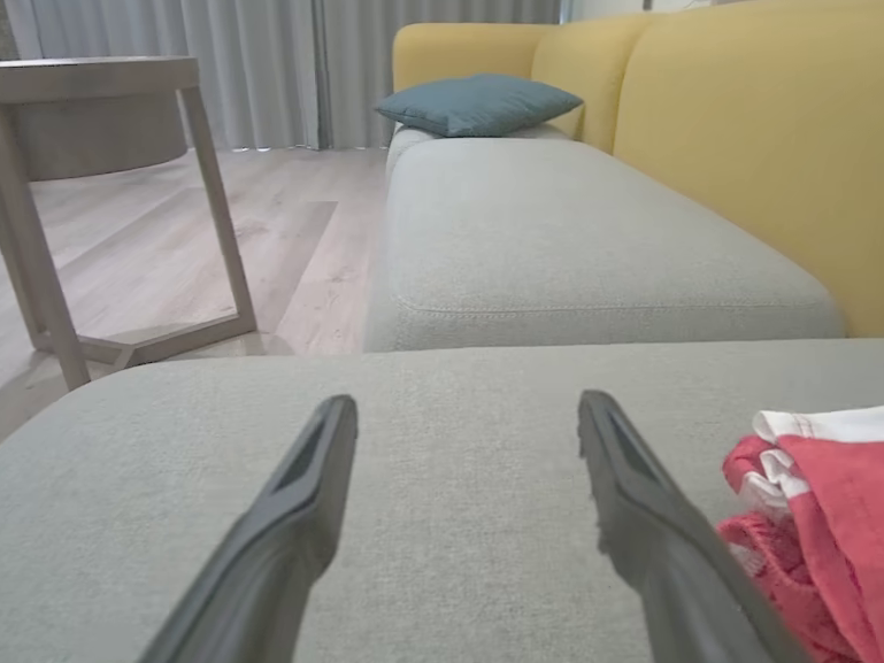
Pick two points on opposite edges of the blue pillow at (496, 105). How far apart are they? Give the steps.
True size ≈ 62.3 cm
Edges: (378, 105), (578, 105)
Size in pixels = 578 − 378 = 200 px
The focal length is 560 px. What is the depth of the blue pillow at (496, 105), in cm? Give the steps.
Depth = focal length × true size / size in pixels = 560 × 62.3 / 200 = 174.4 cm
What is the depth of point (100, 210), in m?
2.19
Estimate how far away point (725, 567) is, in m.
0.07
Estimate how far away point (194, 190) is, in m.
2.49
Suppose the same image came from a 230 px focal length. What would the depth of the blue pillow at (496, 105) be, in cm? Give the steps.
Depth = focal length × true size / size in pixels = 230 × 62.3 / 200 = 71.6 cm
